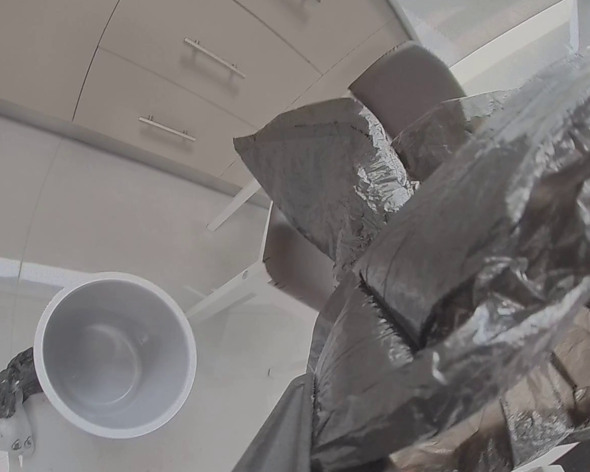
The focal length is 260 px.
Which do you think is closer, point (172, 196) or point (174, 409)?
point (174, 409)

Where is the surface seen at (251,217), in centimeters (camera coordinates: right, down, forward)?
(-17.1, -7.5, 102.4)

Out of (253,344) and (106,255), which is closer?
(106,255)

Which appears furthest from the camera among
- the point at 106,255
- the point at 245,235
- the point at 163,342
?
the point at 245,235

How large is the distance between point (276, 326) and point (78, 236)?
25.33 inches

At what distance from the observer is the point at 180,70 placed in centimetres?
49.4

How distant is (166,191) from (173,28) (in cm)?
49.1

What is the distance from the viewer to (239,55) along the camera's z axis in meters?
0.495

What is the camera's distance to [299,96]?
0.616 metres

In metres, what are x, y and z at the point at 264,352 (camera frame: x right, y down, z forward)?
(-0.099, 0.361, 0.772)

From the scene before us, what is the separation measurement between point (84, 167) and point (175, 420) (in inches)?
27.17

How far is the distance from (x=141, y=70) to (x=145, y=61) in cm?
2.4

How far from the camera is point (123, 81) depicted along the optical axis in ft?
1.557

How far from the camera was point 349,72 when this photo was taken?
57.1 cm

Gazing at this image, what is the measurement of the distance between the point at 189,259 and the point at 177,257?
38 millimetres

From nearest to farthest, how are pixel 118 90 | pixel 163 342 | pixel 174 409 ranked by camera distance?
pixel 174 409
pixel 163 342
pixel 118 90

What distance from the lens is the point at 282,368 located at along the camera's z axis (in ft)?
2.561

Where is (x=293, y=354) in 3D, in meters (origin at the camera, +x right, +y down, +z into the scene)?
(-0.007, 0.407, 0.850)

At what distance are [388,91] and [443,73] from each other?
12.8 cm

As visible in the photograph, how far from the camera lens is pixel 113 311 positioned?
0.420 m

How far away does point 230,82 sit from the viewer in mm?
549

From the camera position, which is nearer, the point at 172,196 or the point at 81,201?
the point at 81,201

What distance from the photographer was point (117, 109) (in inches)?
20.83
